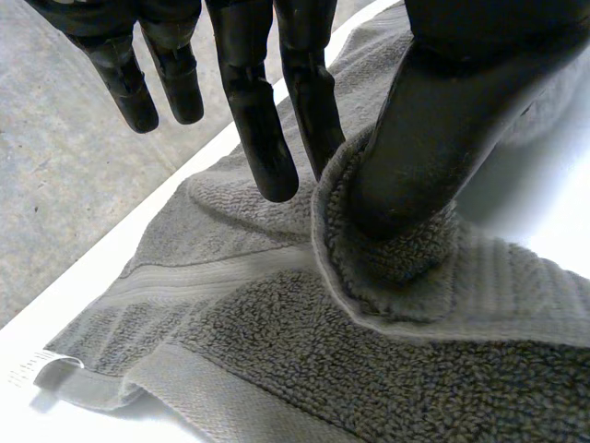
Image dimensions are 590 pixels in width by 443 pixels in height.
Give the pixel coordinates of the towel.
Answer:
[277, 370]

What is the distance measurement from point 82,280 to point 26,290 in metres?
0.12

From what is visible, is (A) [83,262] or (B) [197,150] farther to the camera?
(B) [197,150]

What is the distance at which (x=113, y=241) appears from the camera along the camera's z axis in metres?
0.58

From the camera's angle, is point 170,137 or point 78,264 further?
point 170,137

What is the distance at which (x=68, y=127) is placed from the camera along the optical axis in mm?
581

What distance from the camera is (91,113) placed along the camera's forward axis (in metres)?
0.60

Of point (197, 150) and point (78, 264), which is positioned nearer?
point (78, 264)

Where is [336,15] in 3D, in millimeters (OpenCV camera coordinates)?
(102, -522, 896)

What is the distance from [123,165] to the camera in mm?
633

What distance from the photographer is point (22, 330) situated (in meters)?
0.50

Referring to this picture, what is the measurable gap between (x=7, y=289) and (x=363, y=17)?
0.88 meters

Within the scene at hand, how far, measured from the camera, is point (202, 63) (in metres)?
0.70

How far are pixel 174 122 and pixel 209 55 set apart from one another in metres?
0.16

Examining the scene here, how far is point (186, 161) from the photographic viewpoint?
69.4 cm

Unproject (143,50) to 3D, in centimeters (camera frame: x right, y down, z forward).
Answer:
(-27.1, -31.0, 63.9)

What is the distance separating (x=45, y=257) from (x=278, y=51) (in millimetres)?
607

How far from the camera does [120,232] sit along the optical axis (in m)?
0.59
